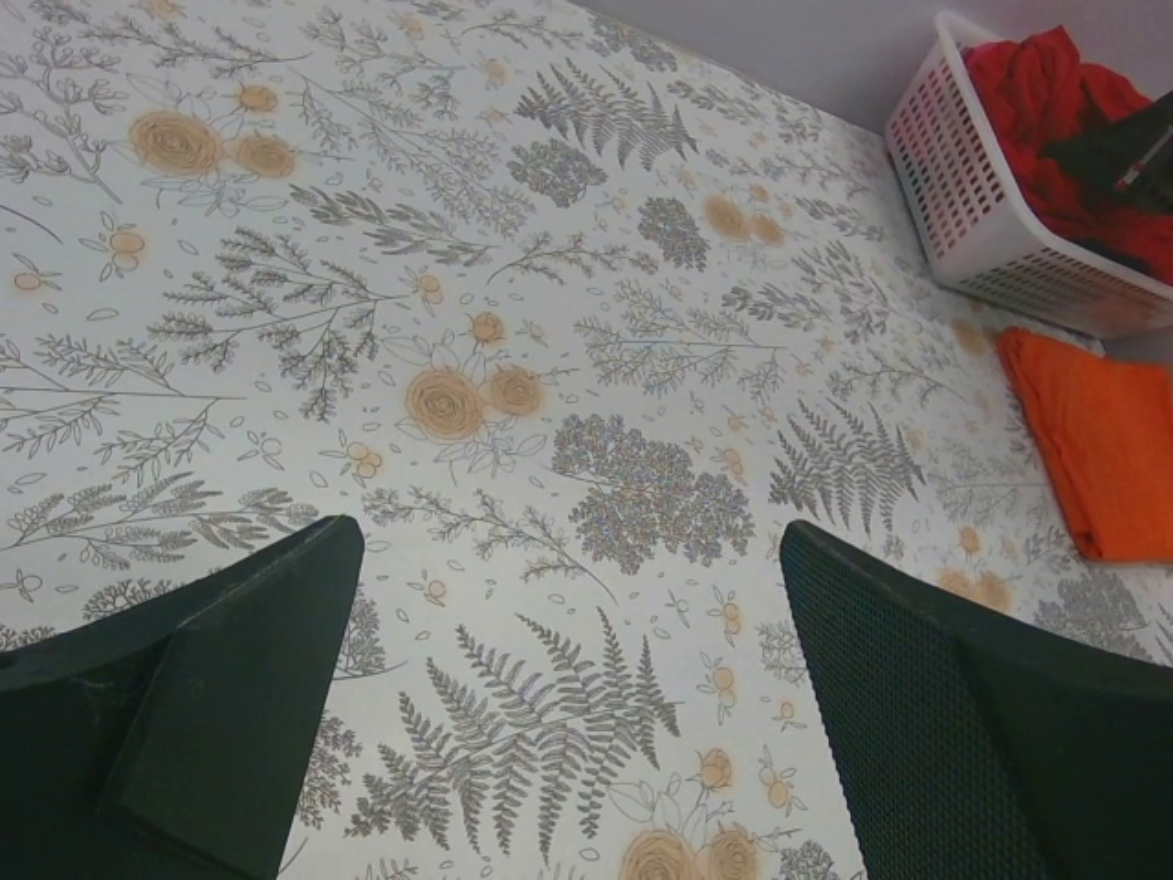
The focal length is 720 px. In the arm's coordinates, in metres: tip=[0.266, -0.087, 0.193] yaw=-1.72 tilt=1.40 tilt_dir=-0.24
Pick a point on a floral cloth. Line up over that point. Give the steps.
Floral cloth: pixel (495, 279)
Spot straight below the gripper: (360, 677)
Offset right in the picture ≈ 0.042 m
Offset up in the picture ≈ 0.220 m
Picture right, in the arm's axes = (cos(yaw), sin(yaw)) = (cos(-1.72), sin(-1.72)) = (-0.149, -0.989)
Picture up, in the arm's axes = (-sin(yaw), cos(yaw)) = (0.989, -0.149)
Move = offset right * picture right + offset up * picture up = 0.042 * (-0.149, -0.989) + 0.220 * (0.989, -0.149) = (0.211, -0.074) m
Target = tip + move = (0.266, -0.087) + (0.211, -0.074) = (0.477, -0.161) m
Length of the move = sqrt(0.211^2 + (-0.074)^2) = 0.224 m
Lined up to begin with (within 0.02 m)? 0.224 >= 0.02, so no
